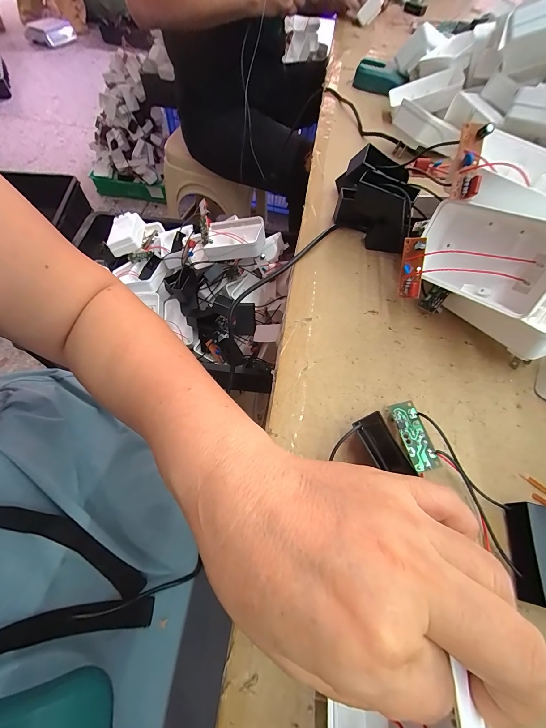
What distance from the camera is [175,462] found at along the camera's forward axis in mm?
133

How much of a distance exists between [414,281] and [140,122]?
1.67 m

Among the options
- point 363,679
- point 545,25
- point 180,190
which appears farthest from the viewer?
point 180,190

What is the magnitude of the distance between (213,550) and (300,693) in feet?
0.31

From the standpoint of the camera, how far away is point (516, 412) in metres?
0.21

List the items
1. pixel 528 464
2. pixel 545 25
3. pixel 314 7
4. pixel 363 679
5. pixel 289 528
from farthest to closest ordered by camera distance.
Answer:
1. pixel 314 7
2. pixel 545 25
3. pixel 528 464
4. pixel 289 528
5. pixel 363 679

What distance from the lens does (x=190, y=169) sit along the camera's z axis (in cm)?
90.9

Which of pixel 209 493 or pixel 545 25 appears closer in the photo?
pixel 209 493

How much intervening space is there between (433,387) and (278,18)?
83.3cm

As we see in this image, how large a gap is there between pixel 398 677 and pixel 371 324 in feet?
0.68

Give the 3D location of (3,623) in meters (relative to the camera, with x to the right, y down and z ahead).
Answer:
(-0.238, 0.229, 0.259)

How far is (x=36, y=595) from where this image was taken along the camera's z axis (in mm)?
277

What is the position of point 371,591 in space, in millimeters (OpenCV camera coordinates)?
(29, 66, 85)

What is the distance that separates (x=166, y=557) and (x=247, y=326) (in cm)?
32.0

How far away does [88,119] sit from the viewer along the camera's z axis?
6.447 ft

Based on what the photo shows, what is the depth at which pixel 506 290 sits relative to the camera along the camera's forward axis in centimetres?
20.7

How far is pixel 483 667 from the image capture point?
85 mm

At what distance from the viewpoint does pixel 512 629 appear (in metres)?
0.09

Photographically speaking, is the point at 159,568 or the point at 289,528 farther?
the point at 159,568

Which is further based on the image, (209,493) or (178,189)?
(178,189)

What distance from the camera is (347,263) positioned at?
27.8 centimetres

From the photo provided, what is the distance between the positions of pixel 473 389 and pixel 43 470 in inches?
15.04

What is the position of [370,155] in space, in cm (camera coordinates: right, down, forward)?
(8.5, -18.1, 25.5)
